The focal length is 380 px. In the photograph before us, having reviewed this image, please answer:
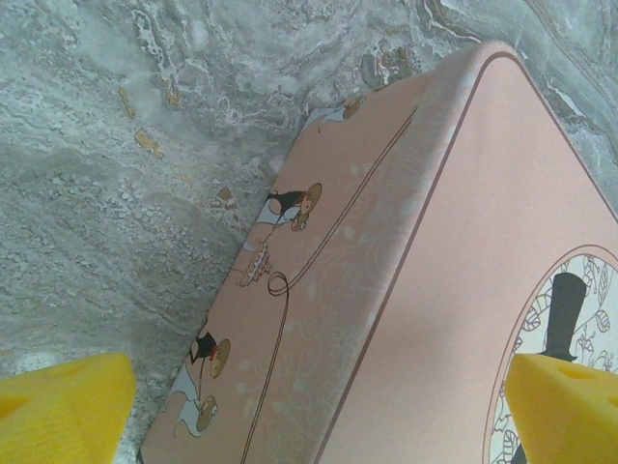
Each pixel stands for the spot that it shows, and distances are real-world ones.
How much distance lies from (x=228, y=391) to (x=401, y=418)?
5.1 centimetres

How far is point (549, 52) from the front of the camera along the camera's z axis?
0.283 metres

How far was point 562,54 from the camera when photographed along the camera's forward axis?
293mm

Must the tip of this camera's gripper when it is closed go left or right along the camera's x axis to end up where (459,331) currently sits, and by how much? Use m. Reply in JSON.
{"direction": "right", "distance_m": 0.039}

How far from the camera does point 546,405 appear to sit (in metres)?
0.078

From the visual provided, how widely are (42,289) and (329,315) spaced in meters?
0.096

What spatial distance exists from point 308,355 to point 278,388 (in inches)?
0.49

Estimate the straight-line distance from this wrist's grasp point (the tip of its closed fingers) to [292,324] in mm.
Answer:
15

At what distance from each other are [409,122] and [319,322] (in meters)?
0.059

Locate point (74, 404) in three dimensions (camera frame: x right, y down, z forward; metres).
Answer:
(-0.045, 0.033, 0.073)

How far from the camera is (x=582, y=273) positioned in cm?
14.5

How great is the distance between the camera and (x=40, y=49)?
0.116 metres

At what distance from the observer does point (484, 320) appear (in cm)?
10.8

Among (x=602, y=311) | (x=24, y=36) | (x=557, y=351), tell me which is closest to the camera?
(x=24, y=36)

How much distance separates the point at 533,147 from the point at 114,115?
0.137 meters

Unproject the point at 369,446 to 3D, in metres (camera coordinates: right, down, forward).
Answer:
(0.015, 0.050, 0.087)

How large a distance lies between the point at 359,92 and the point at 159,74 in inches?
3.71

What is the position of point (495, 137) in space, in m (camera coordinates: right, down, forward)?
(0.052, -0.026, 0.104)

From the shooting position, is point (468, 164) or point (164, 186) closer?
point (468, 164)

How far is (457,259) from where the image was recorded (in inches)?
3.87

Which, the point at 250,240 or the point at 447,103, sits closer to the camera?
the point at 447,103

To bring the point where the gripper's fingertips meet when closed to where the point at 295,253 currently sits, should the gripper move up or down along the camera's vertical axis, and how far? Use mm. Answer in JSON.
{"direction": "up", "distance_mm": 28}

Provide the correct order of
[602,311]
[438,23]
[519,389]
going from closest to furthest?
[519,389] < [602,311] < [438,23]

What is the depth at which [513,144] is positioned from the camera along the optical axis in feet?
0.359

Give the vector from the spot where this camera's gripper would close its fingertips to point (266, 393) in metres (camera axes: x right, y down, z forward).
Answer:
(-0.012, 0.007, 0.004)

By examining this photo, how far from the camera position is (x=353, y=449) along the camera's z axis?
8.5 centimetres

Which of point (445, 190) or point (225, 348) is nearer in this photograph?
point (445, 190)
